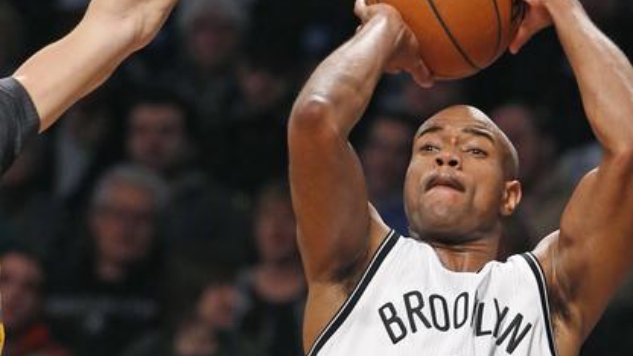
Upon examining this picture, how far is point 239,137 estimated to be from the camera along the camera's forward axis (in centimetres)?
1638

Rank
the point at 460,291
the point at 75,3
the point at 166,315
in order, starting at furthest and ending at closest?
the point at 75,3, the point at 166,315, the point at 460,291

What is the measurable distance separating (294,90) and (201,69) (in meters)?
1.05

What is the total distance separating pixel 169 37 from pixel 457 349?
1110cm

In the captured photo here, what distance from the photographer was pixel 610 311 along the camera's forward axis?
1398cm

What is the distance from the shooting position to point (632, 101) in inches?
306

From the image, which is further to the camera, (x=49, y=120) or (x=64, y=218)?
(x=64, y=218)

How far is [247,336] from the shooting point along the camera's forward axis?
13784 mm

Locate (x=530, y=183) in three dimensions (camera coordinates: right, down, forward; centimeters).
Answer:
(108, 3, 1501)

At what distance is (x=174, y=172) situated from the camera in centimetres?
1602

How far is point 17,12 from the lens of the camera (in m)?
18.2

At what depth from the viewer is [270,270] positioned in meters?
14.2

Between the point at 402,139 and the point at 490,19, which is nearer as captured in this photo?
the point at 490,19

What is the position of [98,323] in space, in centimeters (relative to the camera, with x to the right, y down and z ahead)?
(-108, 72, 1468)

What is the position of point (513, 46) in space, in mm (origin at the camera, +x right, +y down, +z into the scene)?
(544, -363, 8188)

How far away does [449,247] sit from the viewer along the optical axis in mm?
7959

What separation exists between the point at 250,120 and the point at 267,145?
0.21m

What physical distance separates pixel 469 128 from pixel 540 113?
7277mm

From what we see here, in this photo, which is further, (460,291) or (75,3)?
(75,3)

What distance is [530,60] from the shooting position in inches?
647

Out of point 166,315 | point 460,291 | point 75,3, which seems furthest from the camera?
point 75,3

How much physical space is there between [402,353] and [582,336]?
0.61 meters

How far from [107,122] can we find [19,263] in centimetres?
266
